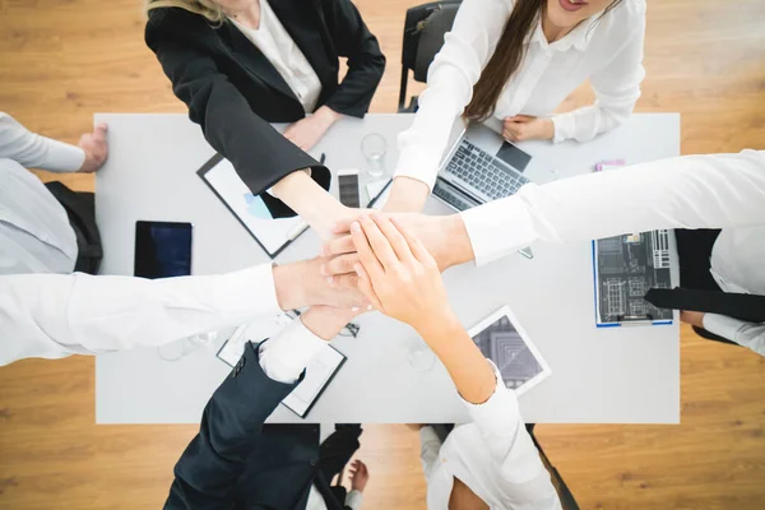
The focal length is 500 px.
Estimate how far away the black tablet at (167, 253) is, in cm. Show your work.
Edges: (134, 249), (192, 249)
Actual span across the line of sight ≈ 17.6 cm
Span in pixels = 192 - 134 = 58 px
Depth = focal length · actual span / span in pixels = 500 · 17.6 / 58 = 151.7 cm
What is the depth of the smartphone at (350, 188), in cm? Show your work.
Edges: (348, 169), (350, 207)
Actual span across the line of sight ≈ 11.6 cm
Span in pixels = √((350 - 348)² + (207 - 169)²) = 38 px
Depth = focal length · actual span / span in pixels = 500 · 11.6 / 38 = 152.6 cm
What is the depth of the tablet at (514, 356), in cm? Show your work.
Edges: (486, 317), (533, 386)
Actual span across the line of sight ≈ 25.0 cm
Span in pixels = √((533 - 486)² + (386 - 317)²) = 83 px
Depth = focal length · actual span / span in pixels = 500 · 25.0 / 83 = 150.6 cm
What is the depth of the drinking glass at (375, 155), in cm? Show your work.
Edges: (373, 132), (373, 178)
Actual span across the line of sight ≈ 13.8 cm
Span in pixels = 178 - 132 = 46 px
Depth = focal length · actual span / span in pixels = 500 · 13.8 / 46 = 150.0 cm
